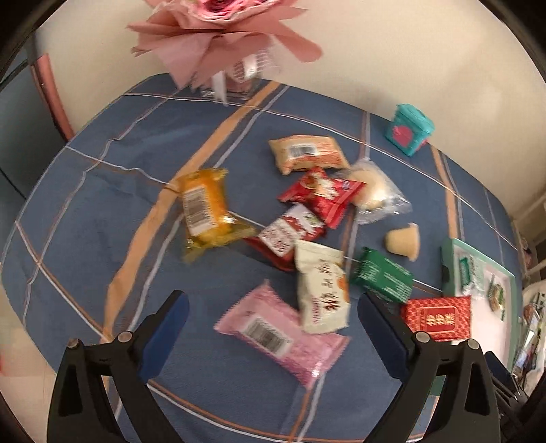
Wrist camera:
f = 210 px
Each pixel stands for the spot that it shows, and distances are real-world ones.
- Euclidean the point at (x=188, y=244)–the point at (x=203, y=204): 40 mm
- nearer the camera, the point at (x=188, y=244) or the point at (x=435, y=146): The point at (x=188, y=244)
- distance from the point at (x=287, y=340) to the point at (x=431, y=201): 328 mm
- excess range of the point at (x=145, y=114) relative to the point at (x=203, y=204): 147 mm
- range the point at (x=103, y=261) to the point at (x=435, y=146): 700 mm
